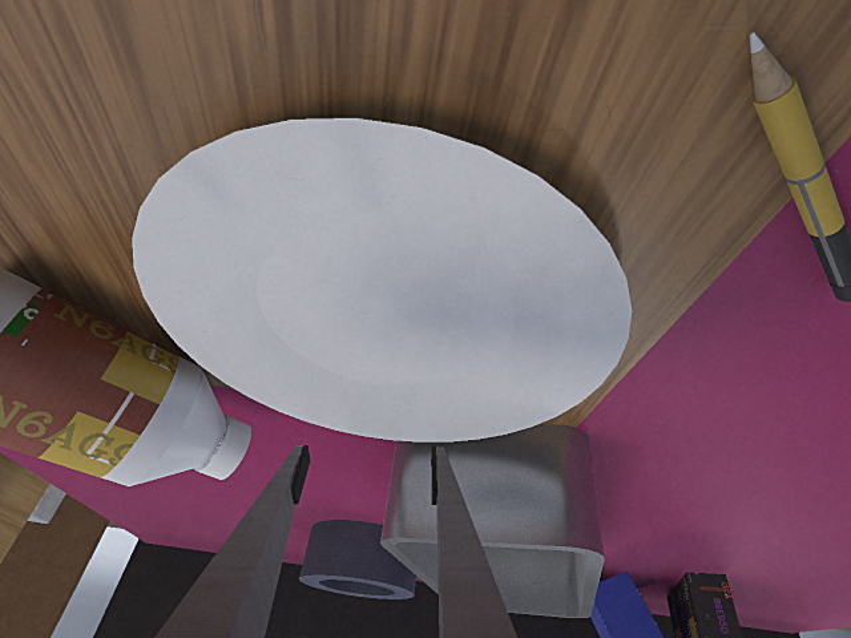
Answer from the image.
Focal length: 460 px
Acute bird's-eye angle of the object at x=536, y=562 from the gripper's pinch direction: 76°
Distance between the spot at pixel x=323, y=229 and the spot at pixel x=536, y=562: 36.9 centimeters
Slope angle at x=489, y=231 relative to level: 14°
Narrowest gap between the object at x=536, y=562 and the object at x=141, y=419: 7.9 centimeters
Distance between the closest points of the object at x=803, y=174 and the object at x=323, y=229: 4.3 centimeters
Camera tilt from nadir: 51°
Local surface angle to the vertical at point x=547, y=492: 0°
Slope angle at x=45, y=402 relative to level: 53°
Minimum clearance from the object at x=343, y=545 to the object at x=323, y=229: 23.1 centimeters
